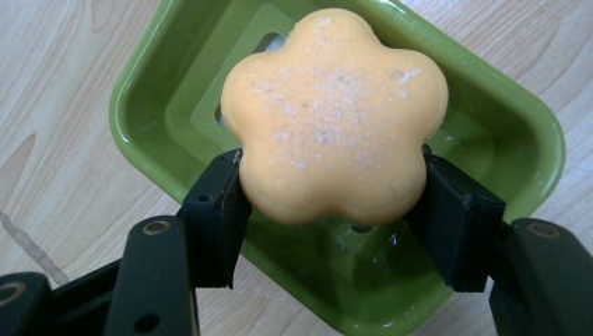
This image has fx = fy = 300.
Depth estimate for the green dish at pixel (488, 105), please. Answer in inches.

3.5 inches.

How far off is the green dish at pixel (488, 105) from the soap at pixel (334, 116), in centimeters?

5.2 centimeters.

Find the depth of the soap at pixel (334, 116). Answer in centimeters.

7.0 centimeters.

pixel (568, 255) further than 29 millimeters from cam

Yes.

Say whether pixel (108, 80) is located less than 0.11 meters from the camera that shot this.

No.

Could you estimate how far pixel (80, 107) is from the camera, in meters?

0.151 meters.

